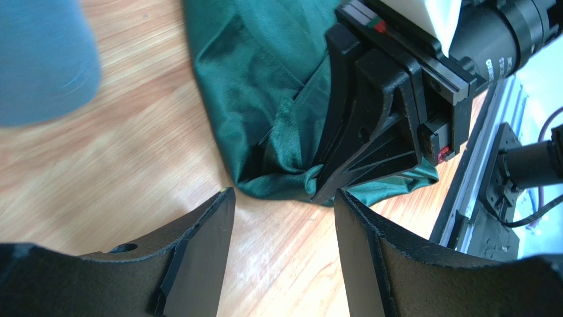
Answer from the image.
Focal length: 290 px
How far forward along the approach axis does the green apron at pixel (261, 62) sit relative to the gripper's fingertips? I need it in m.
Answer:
Roughly 0.129 metres ahead of the tips.
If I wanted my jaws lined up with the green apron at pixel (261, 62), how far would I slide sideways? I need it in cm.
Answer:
Looks like 2.0 centimetres to the left.
